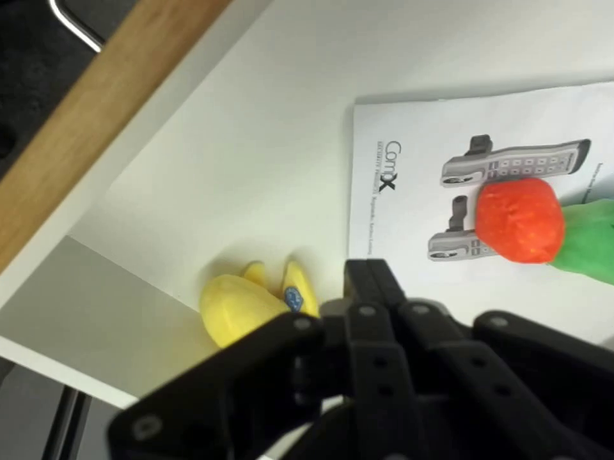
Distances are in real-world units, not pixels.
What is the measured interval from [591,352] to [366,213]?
0.213 m

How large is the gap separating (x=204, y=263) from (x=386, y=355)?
24.7 cm

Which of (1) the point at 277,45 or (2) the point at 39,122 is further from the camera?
(2) the point at 39,122

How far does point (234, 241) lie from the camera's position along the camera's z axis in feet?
1.061

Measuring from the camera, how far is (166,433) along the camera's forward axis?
0.083 meters

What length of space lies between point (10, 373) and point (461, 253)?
4.140 ft

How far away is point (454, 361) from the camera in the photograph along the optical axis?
0.328ft

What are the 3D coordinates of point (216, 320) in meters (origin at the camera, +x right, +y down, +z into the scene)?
(-0.059, 0.059, 0.302)

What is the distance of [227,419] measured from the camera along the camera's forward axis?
9.3 centimetres

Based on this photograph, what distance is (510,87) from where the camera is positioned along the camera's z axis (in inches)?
11.07

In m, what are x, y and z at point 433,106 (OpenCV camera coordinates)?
(0.074, -0.073, 0.281)

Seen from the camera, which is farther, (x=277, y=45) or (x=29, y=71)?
(x=29, y=71)

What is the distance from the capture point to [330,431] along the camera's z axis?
0.088 metres

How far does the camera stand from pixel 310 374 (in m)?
0.122

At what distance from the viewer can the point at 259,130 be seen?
27.8 cm

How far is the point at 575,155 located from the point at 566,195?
29mm

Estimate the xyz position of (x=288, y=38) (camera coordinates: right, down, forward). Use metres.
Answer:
(-0.010, -0.102, 0.250)

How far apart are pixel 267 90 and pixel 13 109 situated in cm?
92.0

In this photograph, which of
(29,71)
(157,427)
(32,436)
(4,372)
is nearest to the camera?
(157,427)

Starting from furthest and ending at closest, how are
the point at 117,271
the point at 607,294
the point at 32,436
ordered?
the point at 32,436
the point at 607,294
the point at 117,271

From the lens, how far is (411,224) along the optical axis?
32.8cm

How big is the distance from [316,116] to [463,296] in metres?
0.193

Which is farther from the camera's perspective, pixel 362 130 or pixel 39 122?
pixel 39 122
